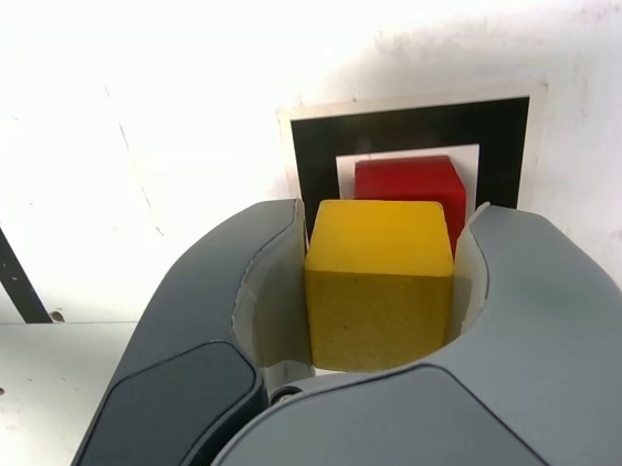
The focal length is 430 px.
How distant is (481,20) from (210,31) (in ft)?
0.343

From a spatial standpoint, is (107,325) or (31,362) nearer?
(107,325)

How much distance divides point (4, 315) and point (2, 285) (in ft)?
0.083

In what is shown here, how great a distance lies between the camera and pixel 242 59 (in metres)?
0.178

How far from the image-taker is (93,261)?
237 mm

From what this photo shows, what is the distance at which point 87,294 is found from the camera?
0.818 ft

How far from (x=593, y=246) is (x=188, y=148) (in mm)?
194

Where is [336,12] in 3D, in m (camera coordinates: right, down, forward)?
(0.010, -0.084, 0.167)

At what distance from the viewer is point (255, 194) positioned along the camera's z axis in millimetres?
207

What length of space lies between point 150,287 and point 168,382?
0.187 meters

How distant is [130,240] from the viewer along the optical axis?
0.228 metres

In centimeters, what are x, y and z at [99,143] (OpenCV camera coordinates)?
(-10.0, -4.3, 20.3)

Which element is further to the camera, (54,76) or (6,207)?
(6,207)

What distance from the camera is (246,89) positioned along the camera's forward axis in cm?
18.4

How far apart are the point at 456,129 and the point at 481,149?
0.014m

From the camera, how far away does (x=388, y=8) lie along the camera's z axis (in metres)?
0.164

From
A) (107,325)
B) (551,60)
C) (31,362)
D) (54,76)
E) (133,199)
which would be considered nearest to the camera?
(551,60)

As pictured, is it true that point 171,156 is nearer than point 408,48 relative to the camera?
No

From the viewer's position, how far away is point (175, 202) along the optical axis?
8.42 inches

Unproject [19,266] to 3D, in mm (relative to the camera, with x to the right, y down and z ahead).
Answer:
(-170, 20, 245)

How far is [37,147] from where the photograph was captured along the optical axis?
20.7 cm

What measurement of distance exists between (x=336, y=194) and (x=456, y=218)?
0.202ft

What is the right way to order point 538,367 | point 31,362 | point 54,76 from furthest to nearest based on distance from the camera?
point 31,362 > point 54,76 > point 538,367
